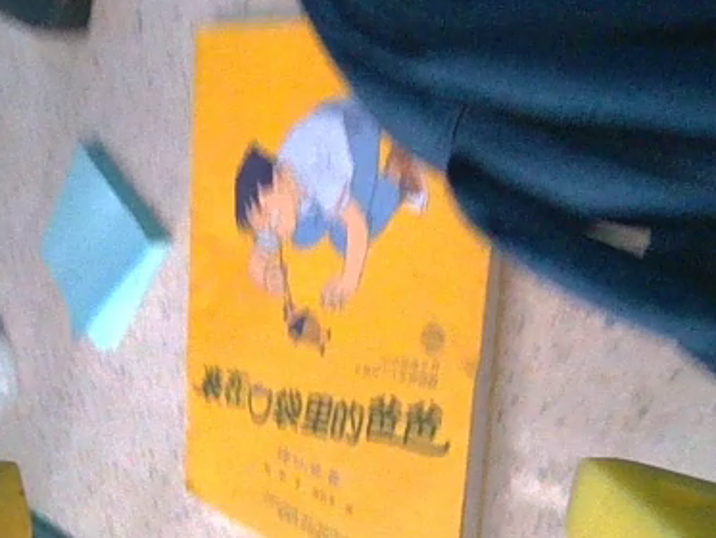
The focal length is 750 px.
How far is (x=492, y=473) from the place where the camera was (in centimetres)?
26.7

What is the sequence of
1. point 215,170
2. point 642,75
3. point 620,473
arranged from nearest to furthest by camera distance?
point 620,473
point 642,75
point 215,170

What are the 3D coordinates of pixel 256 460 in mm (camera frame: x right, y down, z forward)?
(-43, 79, 316)

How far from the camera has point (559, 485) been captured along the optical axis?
0.827 feet

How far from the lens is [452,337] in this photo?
0.824 feet

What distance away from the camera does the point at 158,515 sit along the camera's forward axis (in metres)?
0.390

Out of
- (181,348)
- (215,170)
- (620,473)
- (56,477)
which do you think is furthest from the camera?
(56,477)

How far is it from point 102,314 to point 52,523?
0.169m

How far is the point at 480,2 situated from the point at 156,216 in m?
0.221

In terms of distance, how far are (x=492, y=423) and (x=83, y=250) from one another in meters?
0.228

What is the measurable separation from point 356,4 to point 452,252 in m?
0.085

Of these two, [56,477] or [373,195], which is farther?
[56,477]

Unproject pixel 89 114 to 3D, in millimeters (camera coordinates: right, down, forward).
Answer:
(-141, -81, 379)

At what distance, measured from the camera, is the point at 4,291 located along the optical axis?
460mm

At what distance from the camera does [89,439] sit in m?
0.421

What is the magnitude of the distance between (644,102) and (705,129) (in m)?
0.013

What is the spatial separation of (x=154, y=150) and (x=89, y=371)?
14.0 centimetres

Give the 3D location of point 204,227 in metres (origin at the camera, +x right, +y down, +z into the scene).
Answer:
(-0.066, -0.018, 0.320)

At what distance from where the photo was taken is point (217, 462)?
0.332 m

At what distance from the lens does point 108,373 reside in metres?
0.400

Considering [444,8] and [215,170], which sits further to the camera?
[215,170]

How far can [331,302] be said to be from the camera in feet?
0.926

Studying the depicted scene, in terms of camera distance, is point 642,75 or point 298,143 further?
point 298,143
